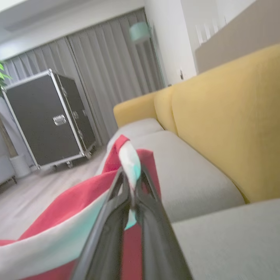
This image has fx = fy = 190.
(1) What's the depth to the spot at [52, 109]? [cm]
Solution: Approximately 246.7 centimeters
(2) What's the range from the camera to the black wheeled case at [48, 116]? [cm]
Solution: Approximately 248.1 centimeters
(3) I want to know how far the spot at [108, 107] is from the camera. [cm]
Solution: Approximately 356.8 centimeters
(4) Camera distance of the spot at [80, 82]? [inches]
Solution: Approximately 137.0 inches
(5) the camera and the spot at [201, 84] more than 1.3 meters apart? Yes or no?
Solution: No
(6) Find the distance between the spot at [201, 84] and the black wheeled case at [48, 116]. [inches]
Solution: Approximately 86.0 inches
